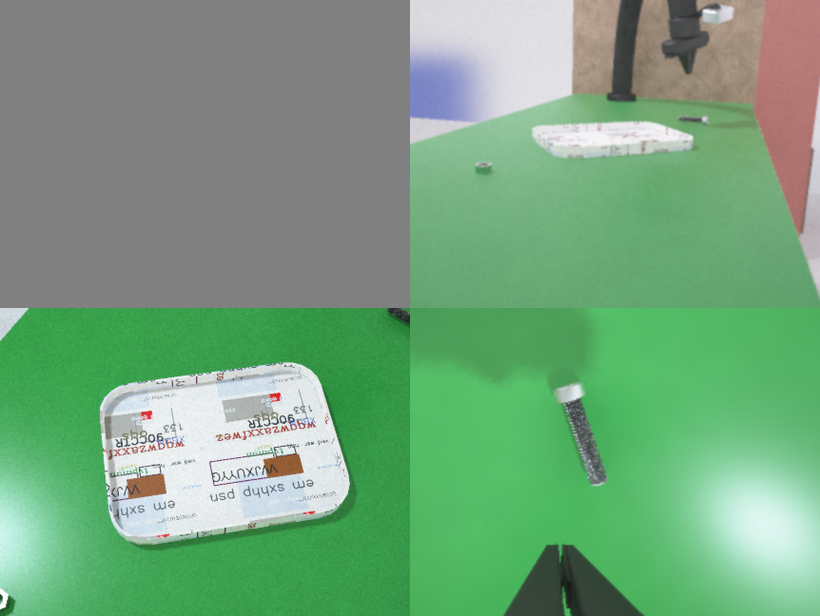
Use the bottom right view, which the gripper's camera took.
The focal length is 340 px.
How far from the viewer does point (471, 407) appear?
21.3cm

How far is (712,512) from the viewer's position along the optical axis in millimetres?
238

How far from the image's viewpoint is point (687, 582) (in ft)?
0.826

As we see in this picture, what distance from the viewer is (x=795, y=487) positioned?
23.3 cm

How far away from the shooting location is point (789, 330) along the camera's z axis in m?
0.206

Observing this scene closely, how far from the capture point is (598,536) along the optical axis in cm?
24.2

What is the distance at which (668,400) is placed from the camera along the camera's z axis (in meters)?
0.215

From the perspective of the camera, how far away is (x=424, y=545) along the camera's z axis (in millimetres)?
244

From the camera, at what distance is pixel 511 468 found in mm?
227
